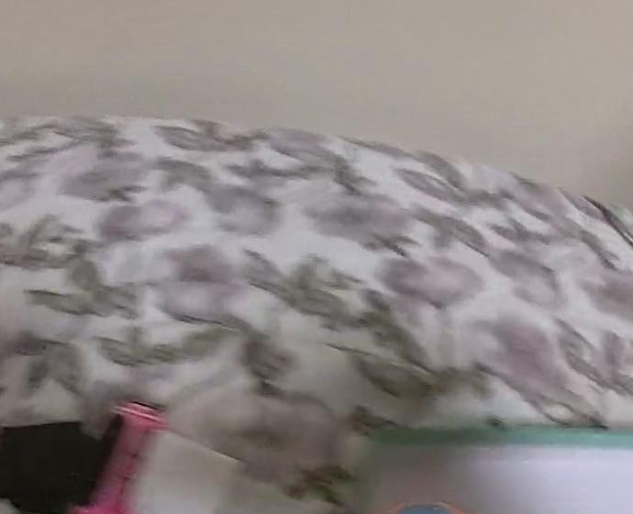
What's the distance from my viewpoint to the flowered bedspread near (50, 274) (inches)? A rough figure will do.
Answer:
14
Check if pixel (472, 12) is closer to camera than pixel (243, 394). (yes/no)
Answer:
No
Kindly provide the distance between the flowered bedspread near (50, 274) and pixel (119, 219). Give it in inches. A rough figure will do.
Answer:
3
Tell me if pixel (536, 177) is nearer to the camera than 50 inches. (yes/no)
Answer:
Yes
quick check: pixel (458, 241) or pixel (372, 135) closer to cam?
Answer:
pixel (458, 241)
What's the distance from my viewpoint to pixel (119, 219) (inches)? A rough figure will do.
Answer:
16
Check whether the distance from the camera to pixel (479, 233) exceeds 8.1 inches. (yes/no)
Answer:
Yes
